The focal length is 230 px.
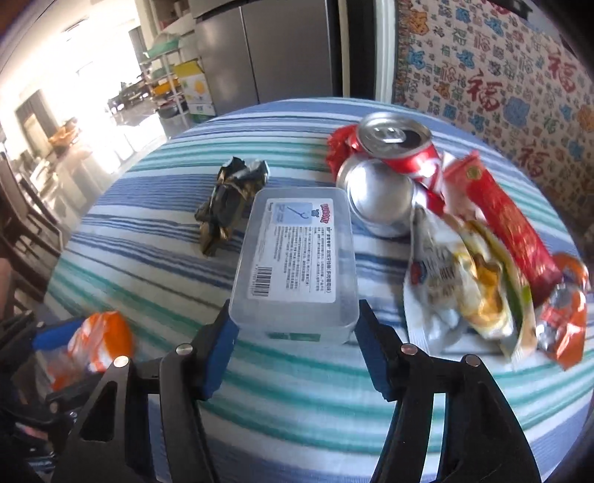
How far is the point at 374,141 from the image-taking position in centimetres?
12.4

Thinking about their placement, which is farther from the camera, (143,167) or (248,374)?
(143,167)

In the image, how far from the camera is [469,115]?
47.8 centimetres

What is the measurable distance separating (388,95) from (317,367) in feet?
2.712

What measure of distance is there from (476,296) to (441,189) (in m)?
0.076

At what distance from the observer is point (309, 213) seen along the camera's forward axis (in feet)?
0.366

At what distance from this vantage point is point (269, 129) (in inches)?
9.69

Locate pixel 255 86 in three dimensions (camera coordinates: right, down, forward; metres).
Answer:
(-0.192, -0.761, 0.893)

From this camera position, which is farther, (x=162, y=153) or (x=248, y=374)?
(x=162, y=153)

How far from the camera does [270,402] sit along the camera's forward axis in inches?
3.68

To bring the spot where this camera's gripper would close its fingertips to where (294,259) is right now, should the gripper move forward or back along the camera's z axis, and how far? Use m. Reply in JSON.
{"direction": "back", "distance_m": 0.031}

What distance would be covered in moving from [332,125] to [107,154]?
3.579m

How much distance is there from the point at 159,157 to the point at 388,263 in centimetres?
28.2

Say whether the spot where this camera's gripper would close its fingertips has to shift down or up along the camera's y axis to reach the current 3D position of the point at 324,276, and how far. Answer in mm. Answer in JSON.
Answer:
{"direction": "up", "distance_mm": 24}

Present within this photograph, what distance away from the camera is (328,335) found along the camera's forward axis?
94 millimetres

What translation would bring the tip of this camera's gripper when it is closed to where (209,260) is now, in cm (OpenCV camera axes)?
(-5.8, -2.7, 1.5)

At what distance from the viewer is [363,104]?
283 millimetres

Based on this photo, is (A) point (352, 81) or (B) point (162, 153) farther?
(A) point (352, 81)

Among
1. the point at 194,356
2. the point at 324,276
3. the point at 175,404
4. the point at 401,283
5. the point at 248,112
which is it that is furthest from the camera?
the point at 248,112

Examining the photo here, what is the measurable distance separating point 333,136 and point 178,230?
15.3 cm

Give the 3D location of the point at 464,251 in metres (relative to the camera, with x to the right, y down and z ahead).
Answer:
(0.079, 0.003, 0.086)

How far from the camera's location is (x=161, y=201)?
186 millimetres

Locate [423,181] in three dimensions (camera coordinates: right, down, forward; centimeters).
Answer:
(7.9, -4.0, 12.2)

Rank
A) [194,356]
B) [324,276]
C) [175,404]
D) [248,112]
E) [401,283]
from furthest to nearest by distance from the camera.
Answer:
[248,112] → [401,283] → [324,276] → [194,356] → [175,404]

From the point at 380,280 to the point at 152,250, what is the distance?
16.4 centimetres

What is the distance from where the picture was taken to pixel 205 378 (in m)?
0.063

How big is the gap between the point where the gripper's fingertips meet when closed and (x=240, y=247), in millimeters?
56
